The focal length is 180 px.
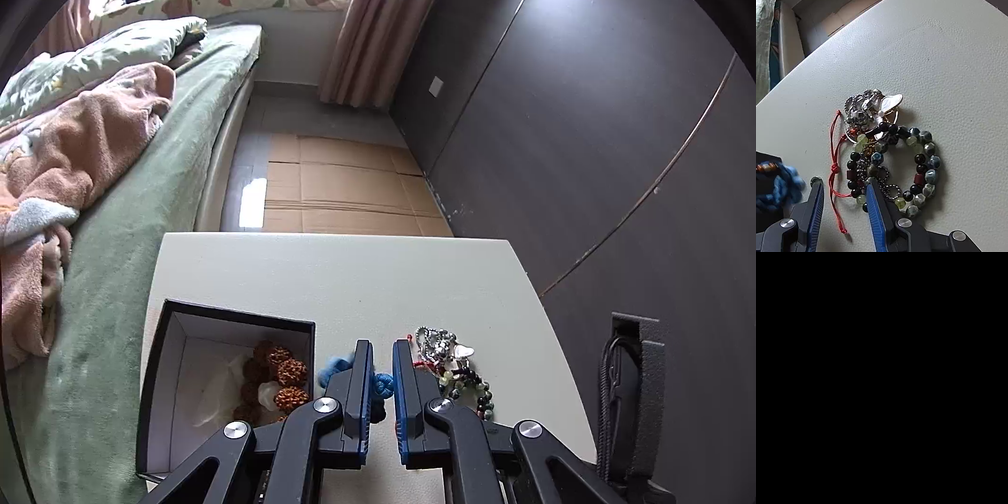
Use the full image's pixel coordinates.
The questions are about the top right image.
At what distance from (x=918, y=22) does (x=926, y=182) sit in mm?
157

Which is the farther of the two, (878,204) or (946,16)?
(946,16)

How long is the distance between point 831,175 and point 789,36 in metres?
0.96

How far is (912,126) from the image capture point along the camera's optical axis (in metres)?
0.14

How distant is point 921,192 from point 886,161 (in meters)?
0.04

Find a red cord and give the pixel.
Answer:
(836, 163)

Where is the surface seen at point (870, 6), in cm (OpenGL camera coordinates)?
(-2.7, 70.6, -92.3)

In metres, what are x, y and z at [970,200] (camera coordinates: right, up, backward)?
(0.063, -0.048, -0.109)

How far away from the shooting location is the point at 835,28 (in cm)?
99.8

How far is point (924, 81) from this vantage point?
0.496 ft

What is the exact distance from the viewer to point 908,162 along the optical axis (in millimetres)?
137

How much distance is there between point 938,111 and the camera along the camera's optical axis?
0.14 m

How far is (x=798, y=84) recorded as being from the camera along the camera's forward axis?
227mm

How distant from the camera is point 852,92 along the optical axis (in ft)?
0.59

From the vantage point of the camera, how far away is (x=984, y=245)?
92 millimetres

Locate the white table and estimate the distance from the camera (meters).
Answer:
[975,71], 0.133 meters

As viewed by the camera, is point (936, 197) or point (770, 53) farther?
point (770, 53)

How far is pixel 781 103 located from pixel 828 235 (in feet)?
0.62

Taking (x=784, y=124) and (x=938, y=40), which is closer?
(x=938, y=40)

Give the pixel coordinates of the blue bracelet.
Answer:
(757,190)
